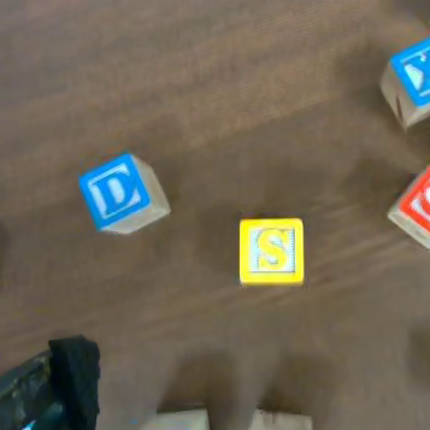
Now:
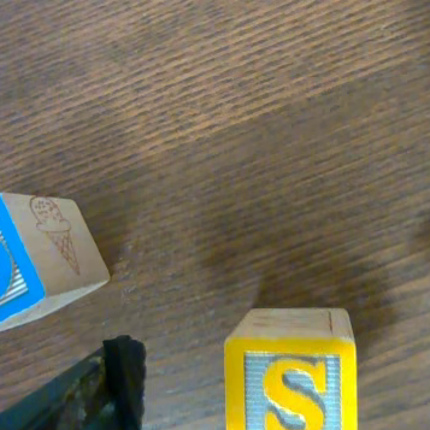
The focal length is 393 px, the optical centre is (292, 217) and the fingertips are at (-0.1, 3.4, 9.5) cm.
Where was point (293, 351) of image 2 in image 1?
[273, 226]
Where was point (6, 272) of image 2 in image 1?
[130, 192]
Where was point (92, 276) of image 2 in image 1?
[165, 205]
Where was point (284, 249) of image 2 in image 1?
[268, 195]
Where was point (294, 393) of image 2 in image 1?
[273, 246]
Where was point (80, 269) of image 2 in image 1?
[160, 200]
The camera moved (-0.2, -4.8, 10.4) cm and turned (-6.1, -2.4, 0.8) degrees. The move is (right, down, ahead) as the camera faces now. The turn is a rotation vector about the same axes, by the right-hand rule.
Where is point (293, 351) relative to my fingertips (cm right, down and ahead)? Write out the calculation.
In image 1: (273, 226)
Lens distortion: small
Corrected for the turn = (273, 226) rotated by (6.1, 2.4, -0.8) degrees = (289, 184)
Shift in y = 184 - 351 = -167 px
Pixels from centre = 184 - 217 = -33 px
Depth = (focal length × move down - pixels from centre × move ahead) / shift = (393 × (-4.8) - (-33) × 10.4) / (-167) = (-1886.4 - (-343.2)) / (-167) = -1543.2 / (-167) = 9.2 cm
Right of the camera = (x - centre x) × depth / focal length = (293 - 292) × 9.2 / 393 = 0.0 cm
Down from the camera = (y - centre y) × depth / focal length = (351 - 217) × 9.2 / 393 = 3.1 cm
From the fingertips = (right, down, depth) - fingertips = (0.0, 3.1, 9.2) - (-0.1, 3.4, 9.5) = (0.1, -0.3, -0.3) cm
Is that point where the fingertips would close? yes
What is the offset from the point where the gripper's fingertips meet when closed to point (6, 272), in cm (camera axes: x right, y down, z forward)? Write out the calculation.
In image 1: (130, 192)
Lens distortion: small
Corrected for the turn = (130, 192) rotated by (6.1, 2.4, -0.8) degrees = (147, 152)
Shift in x = 147 - 6 = 141 px
Pixels from centre = 147 - 292 = -145 px
Depth = (focal length × move right - pixels from centre × move ahead) / shift = (393 × (-0.2) - (-145) × 10.4) / 141 = (-78.6 - (-1508)) / 141 = 1429.4 / 141 = 10.1 cm
Right of the camera = (x - centre x) × depth / focal length = (6 - 292) × 10.1 / 393 = -7.4 cm
Down from the camera = (y - centre y) × depth / focal length = (272 - 217) × 10.1 / 393 = 1.4 cm
From the fingertips = (right, down, depth) - fingertips = (-7.4, 1.4, 10.1) - (-0.1, 3.4, 9.5) = (-7.3, -2.0, 0.6) cm
Is that point where the fingertips would close? no
